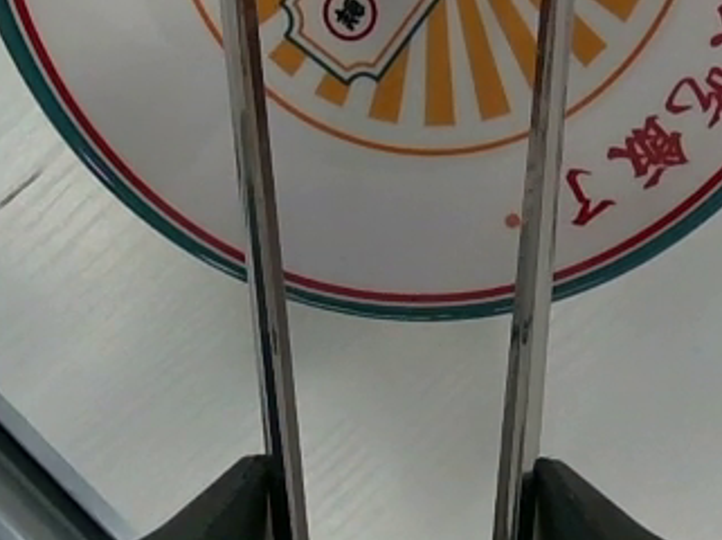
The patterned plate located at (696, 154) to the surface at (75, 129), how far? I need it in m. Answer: 0.143 m
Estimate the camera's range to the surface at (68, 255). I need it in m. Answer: 0.230 m
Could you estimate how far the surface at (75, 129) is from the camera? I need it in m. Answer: 0.208 m
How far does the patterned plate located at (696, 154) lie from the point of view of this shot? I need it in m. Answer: 0.206 m
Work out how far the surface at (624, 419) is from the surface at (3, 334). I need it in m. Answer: 0.165 m
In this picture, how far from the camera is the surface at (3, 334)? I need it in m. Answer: 0.233 m
